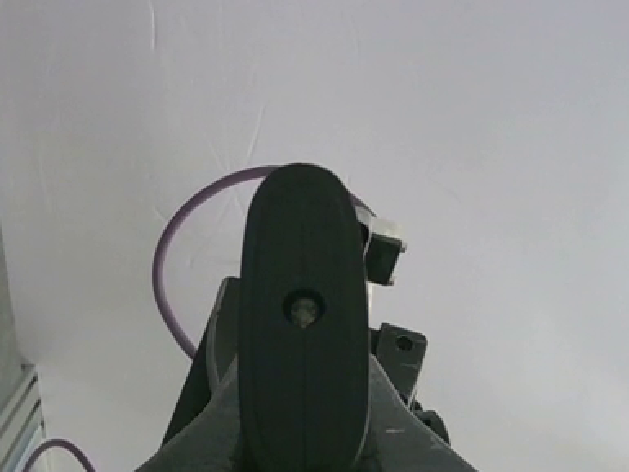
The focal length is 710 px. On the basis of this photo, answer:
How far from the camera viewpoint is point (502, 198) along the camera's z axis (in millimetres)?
817

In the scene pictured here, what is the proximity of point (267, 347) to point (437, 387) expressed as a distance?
0.815 m

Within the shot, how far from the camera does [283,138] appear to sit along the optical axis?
77.3 centimetres

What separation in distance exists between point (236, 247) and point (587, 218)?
1.358ft

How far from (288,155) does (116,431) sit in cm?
38.0

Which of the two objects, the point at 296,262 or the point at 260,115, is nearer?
the point at 296,262

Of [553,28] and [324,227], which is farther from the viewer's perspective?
[553,28]

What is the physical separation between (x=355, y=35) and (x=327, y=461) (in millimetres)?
722

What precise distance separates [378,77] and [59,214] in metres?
0.370

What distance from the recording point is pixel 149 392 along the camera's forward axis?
32.07 inches

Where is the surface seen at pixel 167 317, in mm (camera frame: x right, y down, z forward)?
(-164, 92, 784)

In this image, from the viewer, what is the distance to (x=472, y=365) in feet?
2.830

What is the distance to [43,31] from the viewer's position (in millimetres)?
713

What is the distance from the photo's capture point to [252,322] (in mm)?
83

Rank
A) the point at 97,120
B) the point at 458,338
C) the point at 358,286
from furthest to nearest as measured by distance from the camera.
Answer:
the point at 458,338 → the point at 97,120 → the point at 358,286

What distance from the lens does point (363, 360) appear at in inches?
3.23

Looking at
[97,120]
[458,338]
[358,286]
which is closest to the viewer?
[358,286]

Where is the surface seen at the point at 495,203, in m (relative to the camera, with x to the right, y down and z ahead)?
(0.209, -0.037, 0.818)

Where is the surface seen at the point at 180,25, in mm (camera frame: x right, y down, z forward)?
(-137, -214, 735)

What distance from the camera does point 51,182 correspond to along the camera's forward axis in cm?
74.4

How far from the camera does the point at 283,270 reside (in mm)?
85

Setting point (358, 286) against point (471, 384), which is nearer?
point (358, 286)

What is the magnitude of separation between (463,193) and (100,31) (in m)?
0.425
